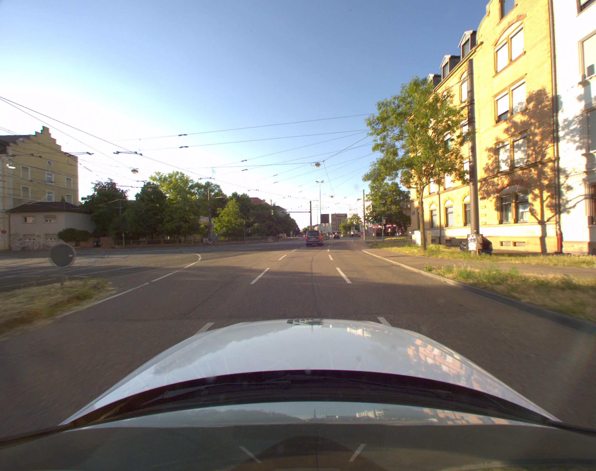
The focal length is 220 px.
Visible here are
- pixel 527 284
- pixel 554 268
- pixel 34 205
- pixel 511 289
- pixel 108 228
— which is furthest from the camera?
pixel 34 205

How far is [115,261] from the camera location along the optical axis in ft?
46.5

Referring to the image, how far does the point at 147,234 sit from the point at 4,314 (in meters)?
43.4

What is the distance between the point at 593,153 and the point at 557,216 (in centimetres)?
324

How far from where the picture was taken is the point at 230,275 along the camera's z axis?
8.22m

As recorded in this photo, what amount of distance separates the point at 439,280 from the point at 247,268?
23.8 ft

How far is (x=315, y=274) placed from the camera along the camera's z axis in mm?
8177

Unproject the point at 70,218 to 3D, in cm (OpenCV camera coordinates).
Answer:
(-3996, -264, 3846)

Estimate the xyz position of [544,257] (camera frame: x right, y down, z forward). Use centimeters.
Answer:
(1091, 104, 1003)

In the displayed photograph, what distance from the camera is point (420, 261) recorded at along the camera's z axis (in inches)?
400

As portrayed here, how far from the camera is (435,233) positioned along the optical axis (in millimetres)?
22783

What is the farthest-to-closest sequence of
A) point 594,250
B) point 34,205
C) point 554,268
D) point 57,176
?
1. point 57,176
2. point 34,205
3. point 594,250
4. point 554,268

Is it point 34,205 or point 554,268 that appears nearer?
point 554,268

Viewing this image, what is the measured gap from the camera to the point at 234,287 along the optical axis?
6.37m

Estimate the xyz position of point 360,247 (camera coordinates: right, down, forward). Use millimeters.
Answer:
(5642, 1300, 21551)

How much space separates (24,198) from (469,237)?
6453cm

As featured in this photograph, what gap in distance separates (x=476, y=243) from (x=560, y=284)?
6.99 meters

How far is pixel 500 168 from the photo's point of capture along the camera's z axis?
50.9 feet

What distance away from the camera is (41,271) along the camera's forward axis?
33.7ft

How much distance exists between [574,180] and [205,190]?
81.6 metres

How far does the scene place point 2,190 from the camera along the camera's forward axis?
3707cm

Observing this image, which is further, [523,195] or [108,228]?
[108,228]

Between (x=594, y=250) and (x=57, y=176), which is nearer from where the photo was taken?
(x=594, y=250)
